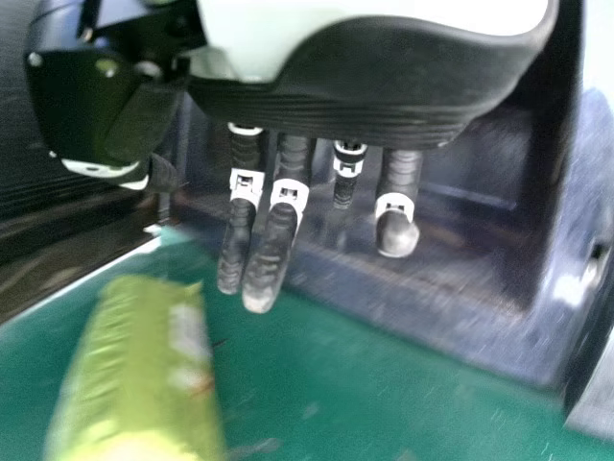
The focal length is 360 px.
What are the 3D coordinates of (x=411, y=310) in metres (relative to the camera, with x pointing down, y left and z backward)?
(0.055, -0.050, -0.226)

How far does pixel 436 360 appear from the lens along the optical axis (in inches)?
8.36

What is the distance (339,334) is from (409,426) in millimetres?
82

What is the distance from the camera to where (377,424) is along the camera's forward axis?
0.530 feet

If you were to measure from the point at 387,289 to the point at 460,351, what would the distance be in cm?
6.2

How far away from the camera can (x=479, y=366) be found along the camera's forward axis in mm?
206

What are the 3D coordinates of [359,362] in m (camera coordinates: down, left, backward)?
(0.083, -0.015, -0.207)

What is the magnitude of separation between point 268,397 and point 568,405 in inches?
6.41

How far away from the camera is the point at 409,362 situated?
0.691 feet

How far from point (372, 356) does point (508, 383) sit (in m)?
0.087

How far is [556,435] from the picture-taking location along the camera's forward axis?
0.502ft

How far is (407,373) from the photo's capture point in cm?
20.1

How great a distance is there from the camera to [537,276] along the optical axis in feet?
0.610

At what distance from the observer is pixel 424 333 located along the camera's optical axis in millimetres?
223

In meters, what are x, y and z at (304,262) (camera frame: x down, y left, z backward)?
(0.027, 0.021, -0.262)

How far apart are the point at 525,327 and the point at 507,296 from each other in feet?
0.095

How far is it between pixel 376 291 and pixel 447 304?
48 mm

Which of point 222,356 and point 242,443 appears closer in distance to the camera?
point 242,443

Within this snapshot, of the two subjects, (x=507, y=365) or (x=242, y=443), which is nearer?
(x=242, y=443)

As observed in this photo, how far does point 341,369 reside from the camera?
0.200 m
